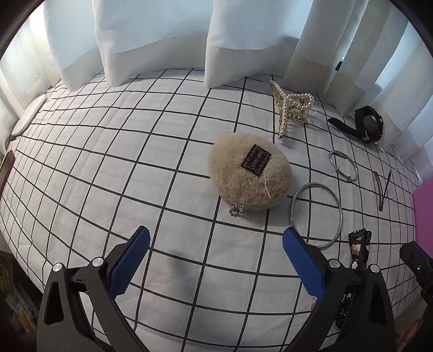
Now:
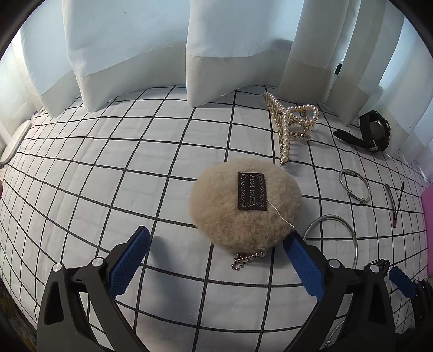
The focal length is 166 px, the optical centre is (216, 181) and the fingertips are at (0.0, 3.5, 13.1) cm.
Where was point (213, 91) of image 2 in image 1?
[227, 76]
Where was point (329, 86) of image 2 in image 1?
[329, 80]
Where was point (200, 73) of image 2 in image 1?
[218, 60]
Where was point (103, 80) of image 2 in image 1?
[128, 59]
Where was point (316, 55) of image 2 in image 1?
[318, 53]
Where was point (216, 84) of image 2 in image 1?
[230, 71]
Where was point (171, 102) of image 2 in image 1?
[190, 82]
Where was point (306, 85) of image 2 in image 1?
[307, 78]
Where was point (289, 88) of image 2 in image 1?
[293, 79]
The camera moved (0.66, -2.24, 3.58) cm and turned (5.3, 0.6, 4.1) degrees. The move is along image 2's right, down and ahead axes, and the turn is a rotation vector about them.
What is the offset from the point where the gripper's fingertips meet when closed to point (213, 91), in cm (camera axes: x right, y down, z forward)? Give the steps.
Match in image 1: (227, 76)
Lens distortion: too large to triangulate
Estimated depth: about 18.2 cm
Right of the camera: about -0.4 cm
Down from the camera: about -11.0 cm
Offset = (right, down, depth) - fingertips = (-0.4, -11.0, 18.2) - (0.0, 3.5, 13.1) = (-0.4, -14.5, 5.1) cm
Between the fingers? no
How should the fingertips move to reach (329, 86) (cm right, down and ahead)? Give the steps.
Match in image 1: (329, 80)
Lens distortion: too large to triangulate
Estimated depth: about 18.5 cm
Right of the camera: about 17.8 cm
Down from the camera: about -15.0 cm
Offset = (right, down, depth) - fingertips = (17.8, -15.0, 18.5) - (0.0, 3.5, 13.1) = (17.8, -18.5, 5.4) cm
Between the fingers? no
